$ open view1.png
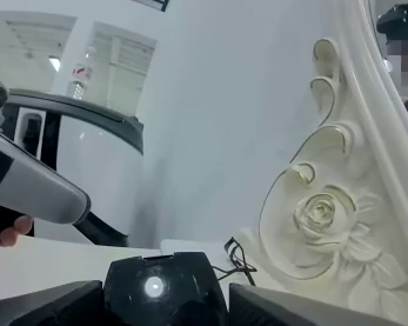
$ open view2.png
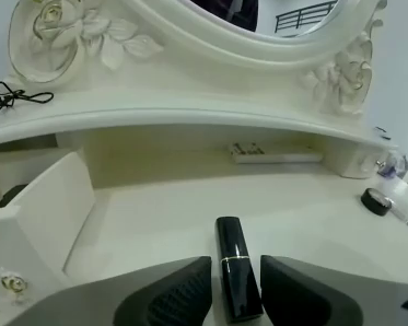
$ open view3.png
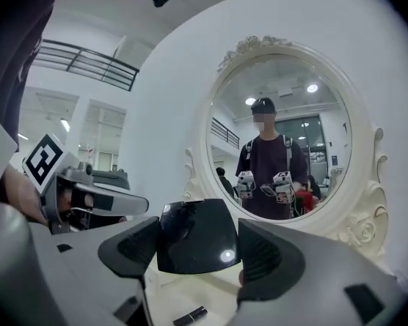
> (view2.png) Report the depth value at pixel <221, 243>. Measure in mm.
About 111 millimetres from the camera.
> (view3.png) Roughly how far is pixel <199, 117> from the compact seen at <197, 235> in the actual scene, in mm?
They're about 423 millimetres apart.
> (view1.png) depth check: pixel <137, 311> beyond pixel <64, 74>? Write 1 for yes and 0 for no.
0
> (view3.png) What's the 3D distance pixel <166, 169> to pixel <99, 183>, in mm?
Around 370 millimetres.
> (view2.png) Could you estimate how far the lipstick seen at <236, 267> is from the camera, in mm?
About 94 millimetres.
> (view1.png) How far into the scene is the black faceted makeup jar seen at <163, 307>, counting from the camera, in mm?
It's roughly 76 millimetres from the lens.
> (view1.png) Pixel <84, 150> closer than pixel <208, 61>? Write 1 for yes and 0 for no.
1
